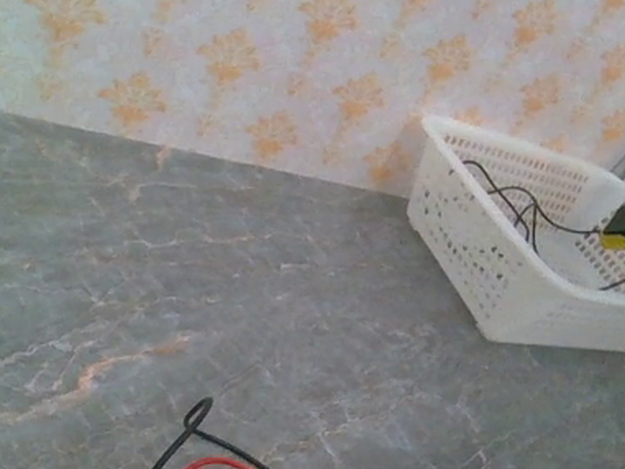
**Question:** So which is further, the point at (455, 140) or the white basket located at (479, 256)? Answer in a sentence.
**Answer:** Of the two, the point at (455, 140) and the white basket located at (479, 256), the farther is the point at (455, 140).

